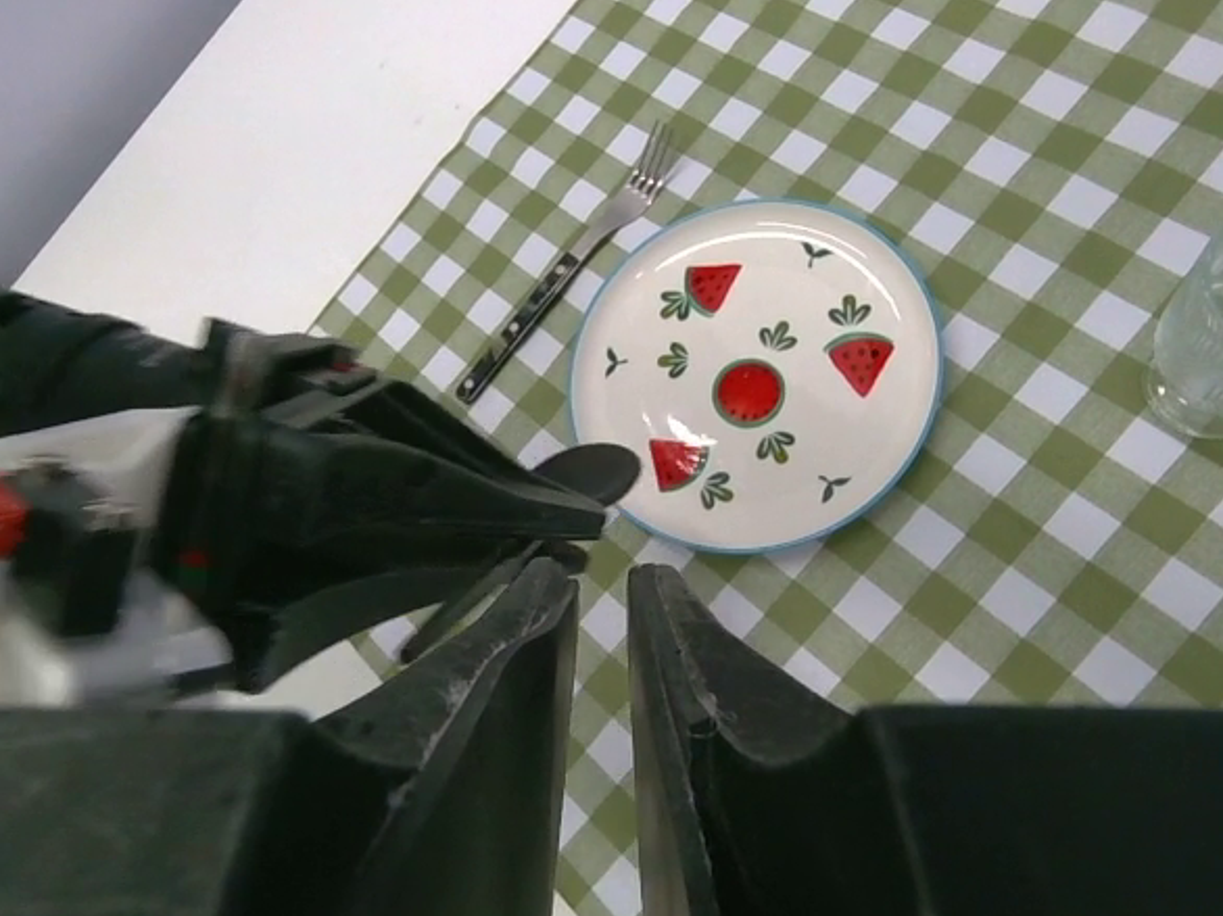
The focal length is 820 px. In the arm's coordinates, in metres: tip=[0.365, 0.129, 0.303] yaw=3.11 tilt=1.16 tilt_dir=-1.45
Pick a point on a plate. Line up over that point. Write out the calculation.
Plate: at (758, 351)
Going straight down, the gripper lands at: (800, 650)
Gap right in the image ≈ -0.013 m
Gap up in the image ≈ 0.164 m
Image right, in the arm's axes = (cos(yaw), sin(yaw)) = (cos(3.11), sin(3.11)) = (-1.000, 0.032)
Image up, in the arm's axes = (-sin(yaw), cos(yaw)) = (-0.032, -1.000)
Move = gap right × image right + gap up × image up = -0.013 × (-1.000, 0.032) + 0.164 × (-0.032, -1.000) = (0.008, -0.164) m
Goal = tip + move = (0.365, 0.129) + (0.008, -0.164) = (0.373, -0.035) m
Length of the move = √(0.008² + (-0.164)²) = 0.164 m
Lined up already (within 0.02 m)? 0.164 ≥ 0.02, so no
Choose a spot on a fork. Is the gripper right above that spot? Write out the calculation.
Fork: at (648, 178)
Going straight down, the gripper lands at: (800, 650)
Gap right in the image ≈ -0.079 m
Gap up in the image ≈ 0.296 m
Image right, in the arm's axes = (cos(yaw), sin(yaw)) = (cos(3.11), sin(3.11)) = (-1.000, 0.032)
Image up, in the arm's axes = (-sin(yaw), cos(yaw)) = (-0.032, -1.000)
Move = gap right × image right + gap up × image up = -0.079 × (-1.000, 0.032) + 0.296 × (-0.032, -1.000) = (0.070, -0.299) m
Goal = tip + move = (0.365, 0.129) + (0.070, -0.299) = (0.435, -0.170) m
Length of the move = √(0.070² + (-0.299)²) = 0.307 m
Lined up (within 0.02 m)? 0.307 ≥ 0.02, so no
